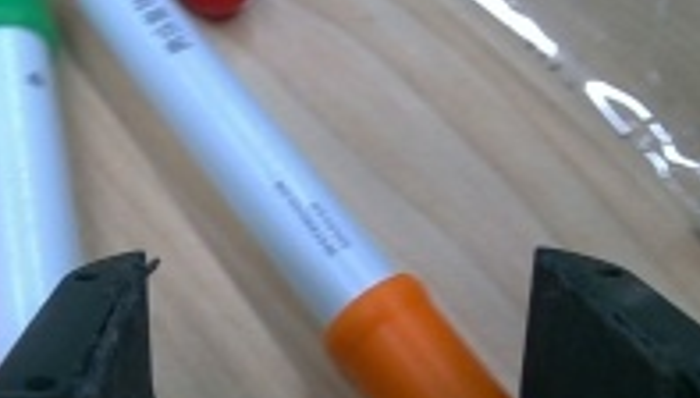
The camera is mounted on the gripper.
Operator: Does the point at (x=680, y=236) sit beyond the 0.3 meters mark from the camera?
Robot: no
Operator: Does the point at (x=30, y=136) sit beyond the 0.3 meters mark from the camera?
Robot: no
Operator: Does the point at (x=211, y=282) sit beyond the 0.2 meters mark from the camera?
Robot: no
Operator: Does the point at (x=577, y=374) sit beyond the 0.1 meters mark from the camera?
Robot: no
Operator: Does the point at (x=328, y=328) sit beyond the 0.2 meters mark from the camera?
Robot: no
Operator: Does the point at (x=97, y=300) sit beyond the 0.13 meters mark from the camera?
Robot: no
